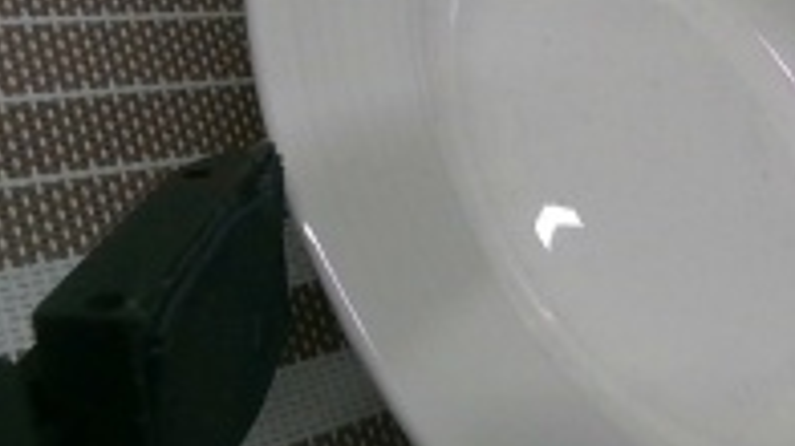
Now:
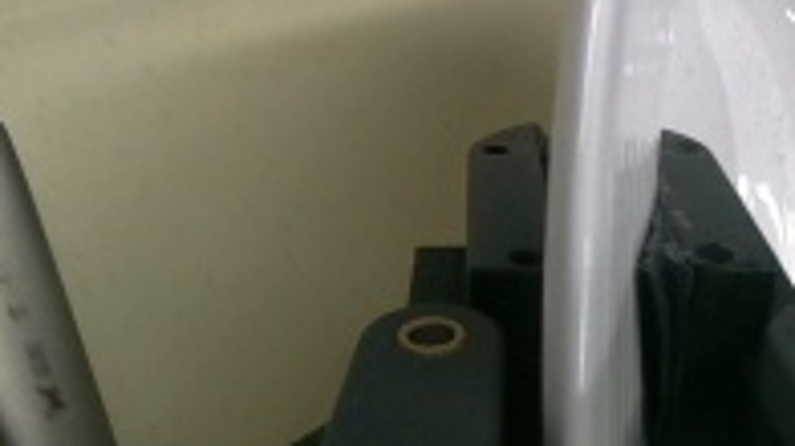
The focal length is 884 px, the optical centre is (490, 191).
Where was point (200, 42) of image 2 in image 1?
out of view
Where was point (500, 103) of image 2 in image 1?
out of view
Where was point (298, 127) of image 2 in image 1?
out of view
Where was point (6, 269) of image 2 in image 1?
out of view
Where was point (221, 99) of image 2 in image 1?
out of view
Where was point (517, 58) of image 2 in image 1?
out of view
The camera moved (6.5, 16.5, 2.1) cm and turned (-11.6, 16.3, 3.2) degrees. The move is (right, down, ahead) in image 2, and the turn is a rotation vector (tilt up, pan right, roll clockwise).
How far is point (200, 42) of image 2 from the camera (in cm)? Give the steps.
In image 1: out of view, so can't triangulate
Depth by eye ≈ 13.1 cm
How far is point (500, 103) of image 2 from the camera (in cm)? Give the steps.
In image 1: out of view, so can't triangulate
Depth by eye ≈ 18.0 cm
